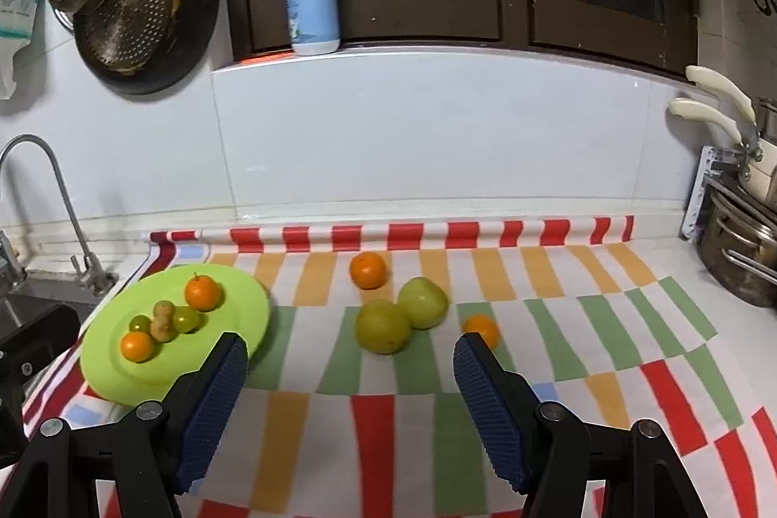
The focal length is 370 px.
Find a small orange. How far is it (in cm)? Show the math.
Pixel: (366, 269)
Edges: (349, 270), (388, 270)
Span in the image = 388 − 349 = 39 px
Actual span ≈ 4.2 cm
Depth = focal length × actual span / span in the image = 370 × 4.2 / 39 = 39.8 cm
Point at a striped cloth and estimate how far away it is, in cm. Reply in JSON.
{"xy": [350, 482], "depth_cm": 21.4}
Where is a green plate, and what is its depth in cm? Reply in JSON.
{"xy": [125, 382], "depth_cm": 27.9}
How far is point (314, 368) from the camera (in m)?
0.31
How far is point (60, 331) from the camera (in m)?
0.11
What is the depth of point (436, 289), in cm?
33.3
